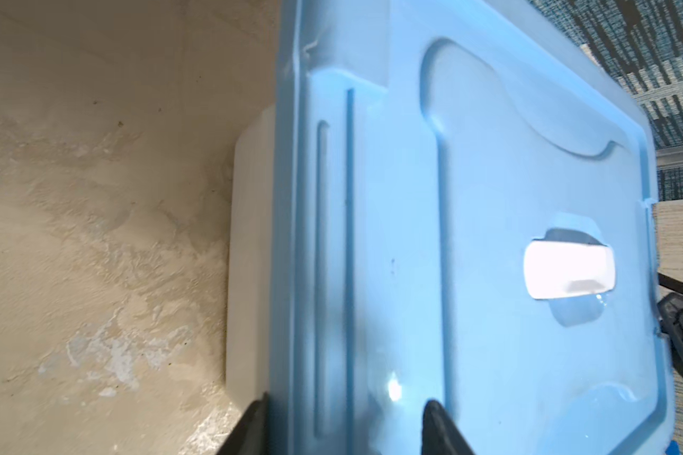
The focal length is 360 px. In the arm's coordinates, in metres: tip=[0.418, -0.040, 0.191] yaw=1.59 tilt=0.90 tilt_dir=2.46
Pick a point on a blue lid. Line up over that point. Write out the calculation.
Blue lid: pixel (461, 142)
Spot straight below the gripper: (344, 423)
Offset right in the picture ~ 0.054 m
Offset up in the picture ~ 0.085 m
Picture right, in the arm's axes = (cos(yaw), sin(yaw)) = (cos(1.59), sin(1.59)) = (-0.019, 1.000)
Picture up, in the arm's axes = (-sin(yaw), cos(yaw)) = (-1.000, -0.019)
Move = offset right * picture right + offset up * picture up = 0.054 * (-0.019, 1.000) + 0.085 * (-1.000, -0.019) = (-0.086, 0.052) m
New position = tip + move = (0.418, -0.040) + (-0.086, 0.052) = (0.332, 0.012) m
Distance to move = sqrt((-0.086)**2 + 0.052**2) = 0.100 m
Already lined up (within 0.02 m)? 0.100 >= 0.02, so no
